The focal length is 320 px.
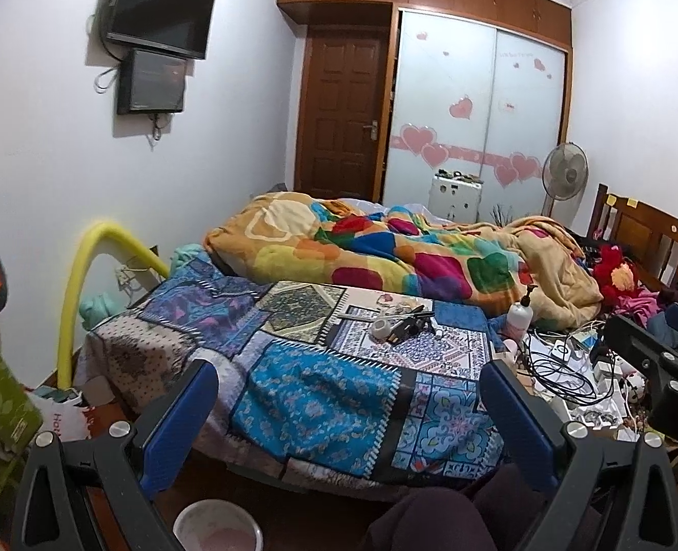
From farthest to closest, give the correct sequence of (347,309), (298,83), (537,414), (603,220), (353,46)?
1. (298,83)
2. (353,46)
3. (603,220)
4. (347,309)
5. (537,414)

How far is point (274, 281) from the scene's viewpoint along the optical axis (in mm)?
877

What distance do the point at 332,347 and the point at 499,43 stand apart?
8.750 ft

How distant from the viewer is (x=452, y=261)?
868 millimetres

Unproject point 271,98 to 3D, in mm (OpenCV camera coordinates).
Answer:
(-601, -1555, 2413)

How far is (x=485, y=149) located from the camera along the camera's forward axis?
2.178 m

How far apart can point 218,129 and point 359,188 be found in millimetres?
1627

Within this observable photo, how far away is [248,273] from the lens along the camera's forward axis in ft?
2.970

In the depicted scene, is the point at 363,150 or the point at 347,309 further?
the point at 363,150

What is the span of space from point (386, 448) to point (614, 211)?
1.843m

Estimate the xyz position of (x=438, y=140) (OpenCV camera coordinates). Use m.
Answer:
(0.772, -1.060, 2.217)

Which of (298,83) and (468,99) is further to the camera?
(298,83)

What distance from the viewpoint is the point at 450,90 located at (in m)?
2.036

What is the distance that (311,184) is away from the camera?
10.381 ft

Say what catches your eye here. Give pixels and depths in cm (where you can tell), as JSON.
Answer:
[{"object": "patchwork bed cover", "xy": [317, 394], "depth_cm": 51.5}, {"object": "pink liner", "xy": [219, 538]}, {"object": "colourful quilt", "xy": [399, 256], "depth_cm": 90.3}]

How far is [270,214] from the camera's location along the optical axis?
1040mm

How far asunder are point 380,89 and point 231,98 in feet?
4.932

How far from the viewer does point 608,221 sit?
133.9 cm
